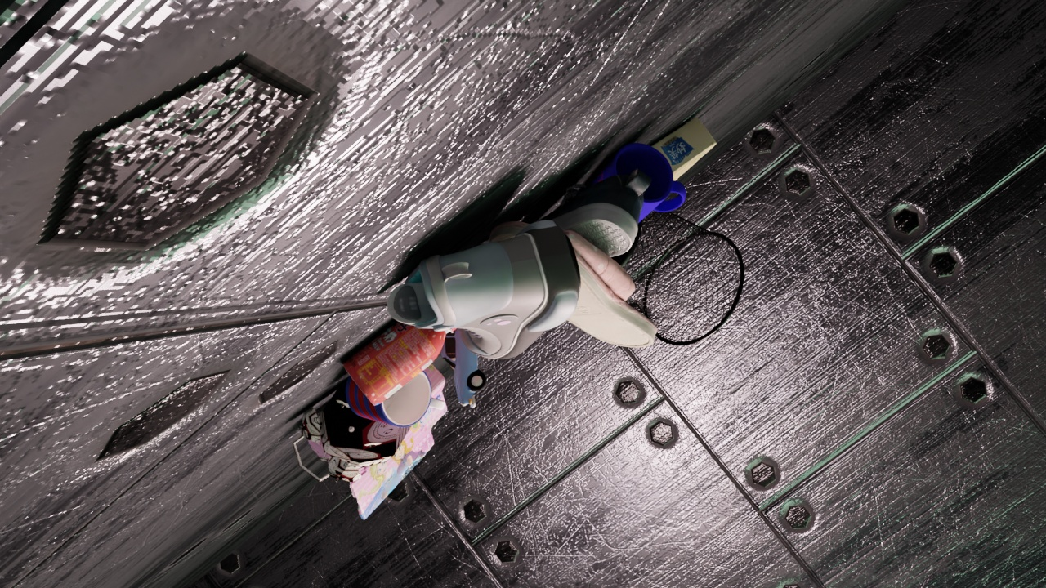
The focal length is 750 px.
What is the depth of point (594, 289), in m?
0.808
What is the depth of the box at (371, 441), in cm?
110.3
